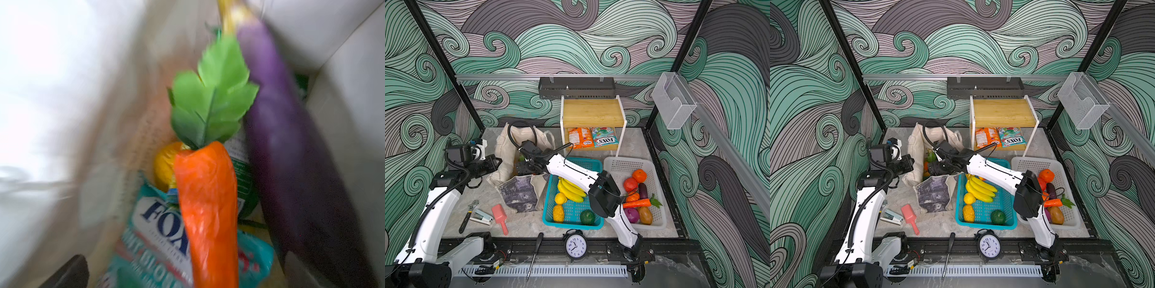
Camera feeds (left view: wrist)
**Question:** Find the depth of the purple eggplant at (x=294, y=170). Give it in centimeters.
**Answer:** 11.9 cm.

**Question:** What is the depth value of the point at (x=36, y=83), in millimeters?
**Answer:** 66 mm.

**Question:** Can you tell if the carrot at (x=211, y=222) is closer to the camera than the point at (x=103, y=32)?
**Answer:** No.

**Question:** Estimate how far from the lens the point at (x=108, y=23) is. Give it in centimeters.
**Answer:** 7.6 cm.

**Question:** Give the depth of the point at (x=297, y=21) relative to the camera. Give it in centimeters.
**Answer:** 14.2 cm.

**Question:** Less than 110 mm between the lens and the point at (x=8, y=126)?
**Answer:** Yes.

